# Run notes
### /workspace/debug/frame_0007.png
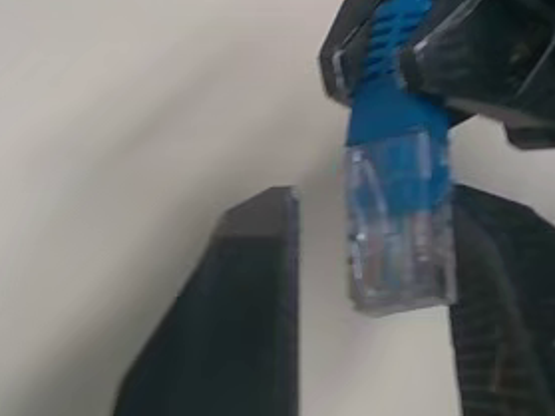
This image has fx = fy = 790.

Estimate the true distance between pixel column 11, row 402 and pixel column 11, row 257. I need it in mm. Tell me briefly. Somewhere around 41 mm.
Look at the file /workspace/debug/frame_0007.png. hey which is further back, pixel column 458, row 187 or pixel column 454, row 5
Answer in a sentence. Pixel column 454, row 5 is more distant.
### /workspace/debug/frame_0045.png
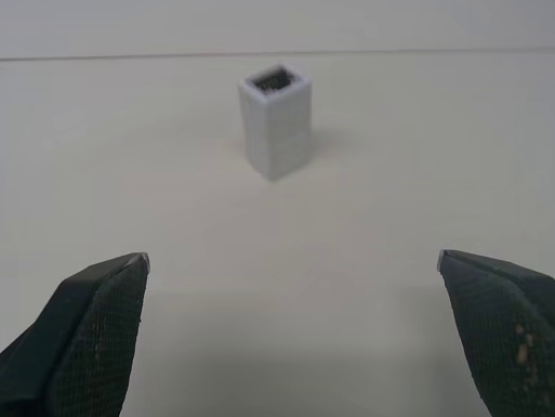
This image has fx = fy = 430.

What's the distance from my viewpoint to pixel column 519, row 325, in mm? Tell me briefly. Close to 71 mm.
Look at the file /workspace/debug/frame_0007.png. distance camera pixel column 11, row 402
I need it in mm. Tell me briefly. Roughly 176 mm.
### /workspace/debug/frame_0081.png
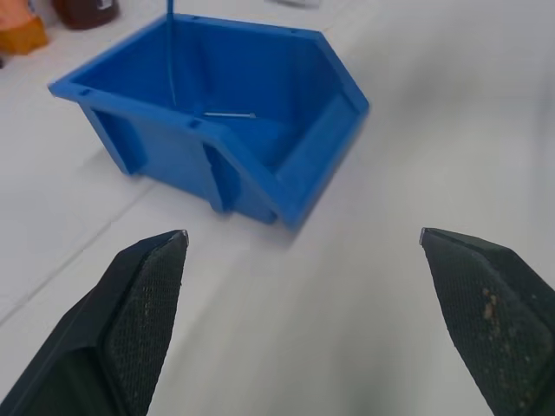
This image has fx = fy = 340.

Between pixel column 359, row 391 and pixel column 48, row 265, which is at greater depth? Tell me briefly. Pixel column 48, row 265.
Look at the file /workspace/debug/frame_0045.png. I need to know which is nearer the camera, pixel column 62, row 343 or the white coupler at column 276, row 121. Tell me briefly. pixel column 62, row 343
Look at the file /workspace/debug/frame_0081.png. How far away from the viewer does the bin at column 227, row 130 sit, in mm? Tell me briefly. Close to 173 mm.
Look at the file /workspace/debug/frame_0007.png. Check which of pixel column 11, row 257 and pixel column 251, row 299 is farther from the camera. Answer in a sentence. The farther one is pixel column 11, row 257.
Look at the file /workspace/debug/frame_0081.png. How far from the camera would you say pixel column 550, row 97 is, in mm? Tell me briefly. Looks like 291 mm.
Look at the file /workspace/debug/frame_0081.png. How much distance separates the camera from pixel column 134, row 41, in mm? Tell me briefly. Roughly 253 mm.
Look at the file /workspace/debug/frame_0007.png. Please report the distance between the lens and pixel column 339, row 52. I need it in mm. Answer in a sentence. I'd say 121 mm.
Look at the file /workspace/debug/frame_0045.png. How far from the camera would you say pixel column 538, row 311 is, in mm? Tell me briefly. Close to 67 mm.
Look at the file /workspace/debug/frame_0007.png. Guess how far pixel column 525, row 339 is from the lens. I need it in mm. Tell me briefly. Approximately 68 mm.
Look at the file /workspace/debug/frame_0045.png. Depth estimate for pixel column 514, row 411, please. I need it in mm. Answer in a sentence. The depth is 71 mm.
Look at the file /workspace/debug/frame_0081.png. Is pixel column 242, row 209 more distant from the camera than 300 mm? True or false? false
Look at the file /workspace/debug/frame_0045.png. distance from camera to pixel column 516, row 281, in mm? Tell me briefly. Around 73 mm.
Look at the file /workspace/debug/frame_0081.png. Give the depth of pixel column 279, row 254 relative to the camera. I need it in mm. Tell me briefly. Depth: 226 mm.
